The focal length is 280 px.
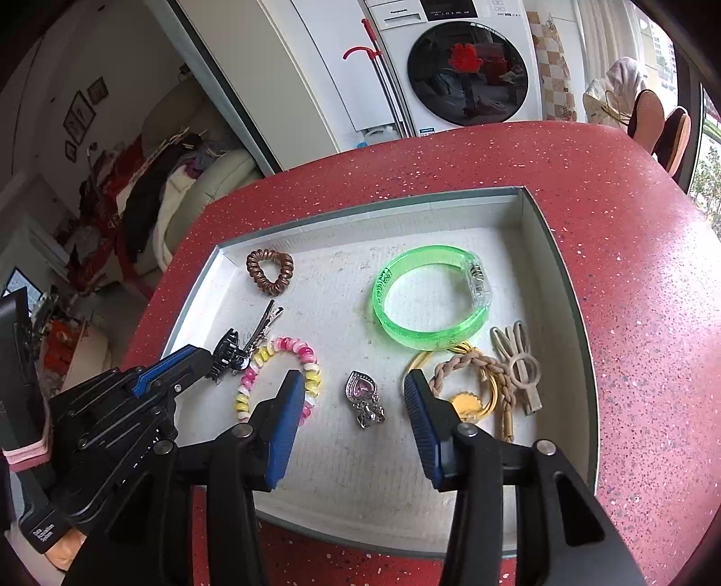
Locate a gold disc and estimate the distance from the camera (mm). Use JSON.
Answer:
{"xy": [468, 405], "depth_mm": 123}

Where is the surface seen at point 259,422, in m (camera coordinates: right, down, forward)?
(-0.031, 0.039, 0.084)

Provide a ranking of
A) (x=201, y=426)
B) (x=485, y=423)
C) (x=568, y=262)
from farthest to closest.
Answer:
(x=201, y=426) > (x=568, y=262) > (x=485, y=423)

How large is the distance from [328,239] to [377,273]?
0.200 feet

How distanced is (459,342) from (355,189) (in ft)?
0.72

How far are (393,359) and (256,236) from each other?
174mm

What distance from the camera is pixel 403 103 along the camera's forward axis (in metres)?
0.88

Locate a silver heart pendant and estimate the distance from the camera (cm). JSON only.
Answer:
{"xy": [362, 398], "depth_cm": 14.8}

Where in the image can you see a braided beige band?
[477,374]

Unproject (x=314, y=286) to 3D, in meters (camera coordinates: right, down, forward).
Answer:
(-0.030, -0.017, 0.219)

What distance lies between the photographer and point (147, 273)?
3.350 feet

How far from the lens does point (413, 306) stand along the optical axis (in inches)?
6.94

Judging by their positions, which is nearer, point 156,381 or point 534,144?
point 156,381

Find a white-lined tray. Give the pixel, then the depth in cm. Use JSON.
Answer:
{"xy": [559, 288], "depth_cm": 11.9}

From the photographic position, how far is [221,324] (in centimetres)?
24.0

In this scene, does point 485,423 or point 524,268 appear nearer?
point 485,423

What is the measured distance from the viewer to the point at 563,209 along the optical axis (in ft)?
0.57

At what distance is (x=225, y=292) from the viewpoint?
0.27 metres

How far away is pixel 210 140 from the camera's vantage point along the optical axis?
0.99 meters

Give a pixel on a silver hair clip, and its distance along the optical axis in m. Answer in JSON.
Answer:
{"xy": [266, 326], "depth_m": 0.210}

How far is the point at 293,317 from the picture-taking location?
20.8 centimetres

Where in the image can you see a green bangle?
(428, 302)
